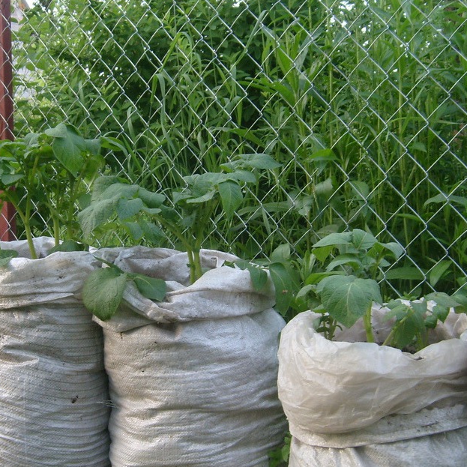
Seen from the camera, of the green leaf near <348, 297> and the green seedling near <163, 223> the further one is the green seedling.
The green leaf near <348, 297> has a width of 0.09m.
Along the camera's viewing axis, the white woven sack near <193, 387> is 2.39m out.
